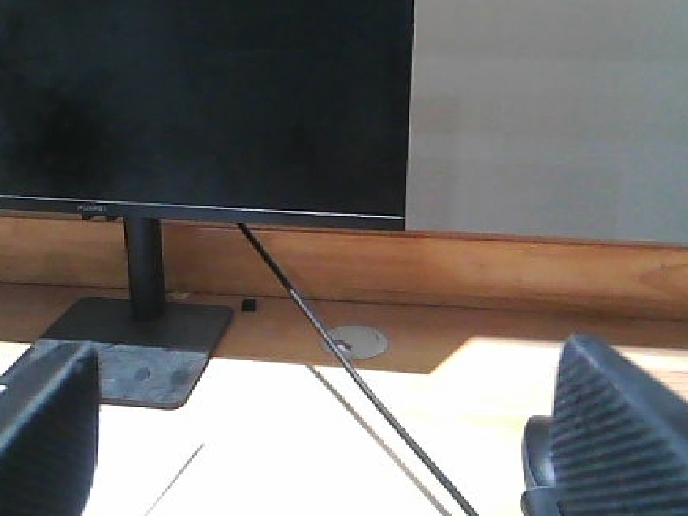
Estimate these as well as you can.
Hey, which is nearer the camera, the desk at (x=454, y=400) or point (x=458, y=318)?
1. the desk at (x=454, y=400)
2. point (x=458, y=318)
1. the desk at (x=454, y=400)
